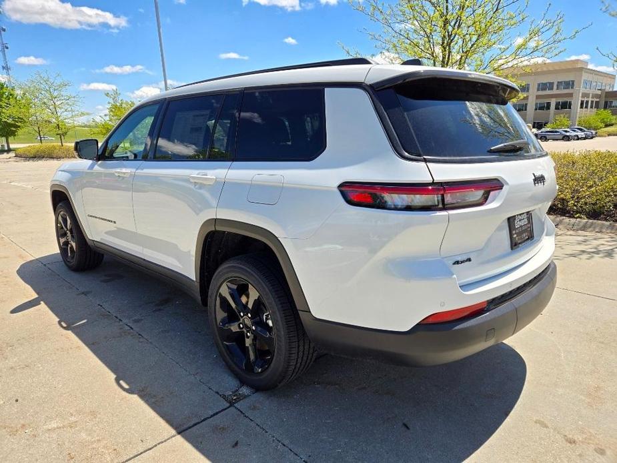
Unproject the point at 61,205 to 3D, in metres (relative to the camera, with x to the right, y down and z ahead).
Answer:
(-2.86, -0.30, 4.87)

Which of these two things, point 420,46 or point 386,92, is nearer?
point 386,92

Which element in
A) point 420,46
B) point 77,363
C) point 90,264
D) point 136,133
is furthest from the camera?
point 420,46

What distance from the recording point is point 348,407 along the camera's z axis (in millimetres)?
2496

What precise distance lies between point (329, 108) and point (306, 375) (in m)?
1.73

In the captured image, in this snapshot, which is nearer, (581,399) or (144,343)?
(581,399)

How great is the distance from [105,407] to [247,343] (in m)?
0.90

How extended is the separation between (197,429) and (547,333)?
2706mm

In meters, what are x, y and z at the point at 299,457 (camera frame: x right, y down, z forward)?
(-0.04, 1.14, 2.12)

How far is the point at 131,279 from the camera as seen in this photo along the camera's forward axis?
4676 mm

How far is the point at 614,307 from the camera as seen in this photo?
12.1 feet

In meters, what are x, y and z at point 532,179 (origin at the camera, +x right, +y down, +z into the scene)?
(1.21, -0.28, 2.27)

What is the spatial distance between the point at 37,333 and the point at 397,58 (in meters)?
8.40

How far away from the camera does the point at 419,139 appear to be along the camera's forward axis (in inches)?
77.5

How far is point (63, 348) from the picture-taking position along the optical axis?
126 inches

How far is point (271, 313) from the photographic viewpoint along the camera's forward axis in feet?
7.82

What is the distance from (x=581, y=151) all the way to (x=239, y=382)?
8883 mm

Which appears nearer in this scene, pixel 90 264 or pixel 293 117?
pixel 293 117

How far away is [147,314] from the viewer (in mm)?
3791

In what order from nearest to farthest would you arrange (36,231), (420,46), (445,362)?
(445,362) → (36,231) → (420,46)

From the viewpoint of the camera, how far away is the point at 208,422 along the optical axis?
7.78 ft

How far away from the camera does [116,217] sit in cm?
381

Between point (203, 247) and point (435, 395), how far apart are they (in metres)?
1.76
